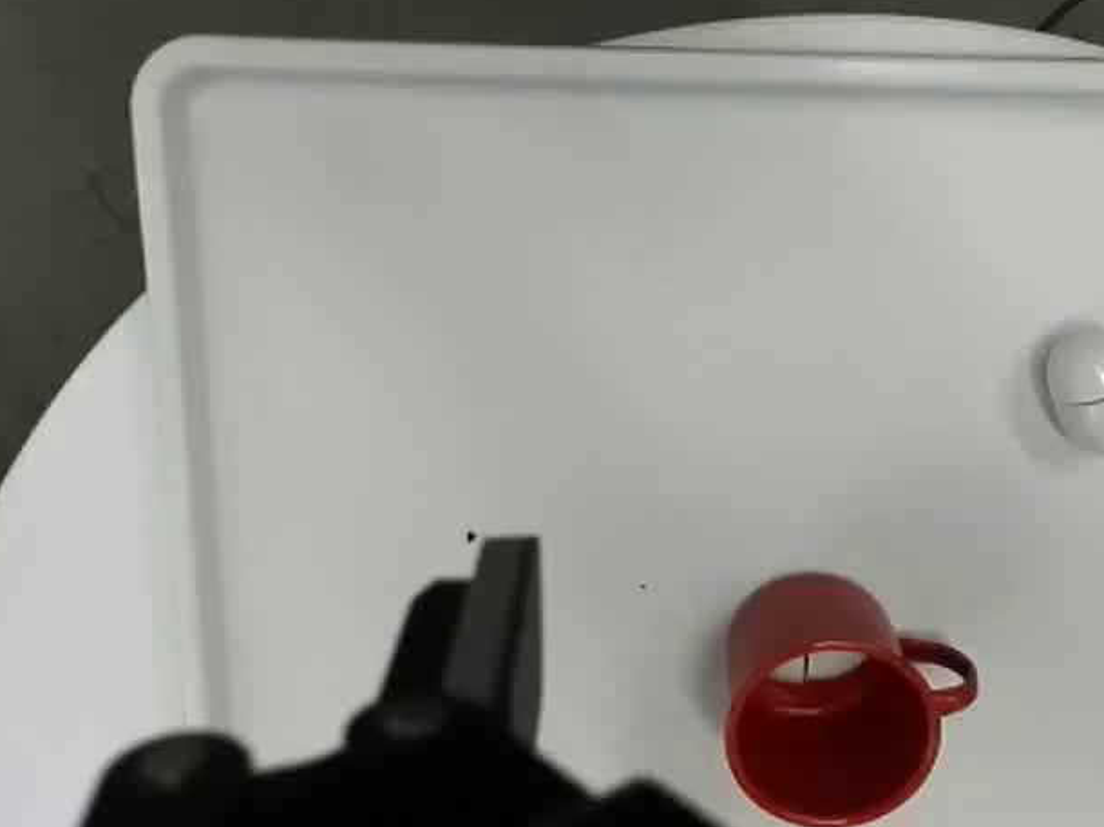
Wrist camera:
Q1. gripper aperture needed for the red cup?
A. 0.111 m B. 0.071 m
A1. A. 0.111 m

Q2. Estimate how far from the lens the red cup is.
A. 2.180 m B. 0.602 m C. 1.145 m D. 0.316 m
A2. B. 0.602 m

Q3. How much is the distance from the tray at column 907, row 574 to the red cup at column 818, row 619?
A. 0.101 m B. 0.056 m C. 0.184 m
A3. B. 0.056 m

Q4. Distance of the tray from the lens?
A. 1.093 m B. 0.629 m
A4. B. 0.629 m

